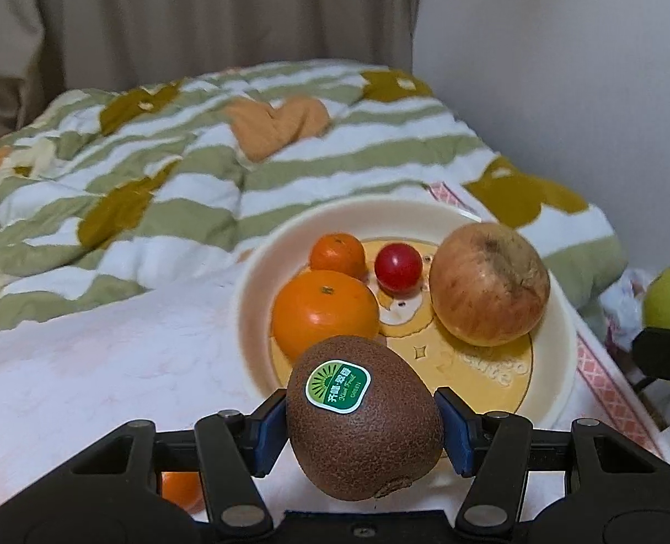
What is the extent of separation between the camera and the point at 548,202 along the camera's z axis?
19.02 inches

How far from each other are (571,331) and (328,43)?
133.8 cm

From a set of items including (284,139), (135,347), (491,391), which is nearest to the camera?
(491,391)

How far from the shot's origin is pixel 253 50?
116.9cm

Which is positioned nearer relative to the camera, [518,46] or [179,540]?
[179,540]

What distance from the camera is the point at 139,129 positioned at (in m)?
0.821

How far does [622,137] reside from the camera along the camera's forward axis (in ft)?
1.957

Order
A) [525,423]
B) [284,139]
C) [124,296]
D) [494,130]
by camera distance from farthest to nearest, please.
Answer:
1. [494,130]
2. [284,139]
3. [124,296]
4. [525,423]

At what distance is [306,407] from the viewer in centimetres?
12.5

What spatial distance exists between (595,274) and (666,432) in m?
0.323

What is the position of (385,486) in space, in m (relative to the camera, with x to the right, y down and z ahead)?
(0.015, 0.068, 0.118)

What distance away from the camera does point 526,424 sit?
9.2 cm

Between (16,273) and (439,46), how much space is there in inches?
45.83

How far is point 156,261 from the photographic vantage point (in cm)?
49.8

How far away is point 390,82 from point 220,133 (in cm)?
48.9

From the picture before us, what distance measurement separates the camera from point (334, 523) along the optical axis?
0.057 meters

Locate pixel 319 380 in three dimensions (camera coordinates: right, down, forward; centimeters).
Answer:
(-0.5, 3.4, 12.8)

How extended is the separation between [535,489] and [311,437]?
0.466 ft

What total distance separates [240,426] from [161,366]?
14.9 cm

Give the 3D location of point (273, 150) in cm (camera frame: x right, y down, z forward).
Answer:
(-11.6, -22.9, 74.7)

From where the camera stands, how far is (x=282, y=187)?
0.689 meters

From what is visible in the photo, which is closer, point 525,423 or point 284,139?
point 525,423

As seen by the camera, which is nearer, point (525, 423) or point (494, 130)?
point (525, 423)
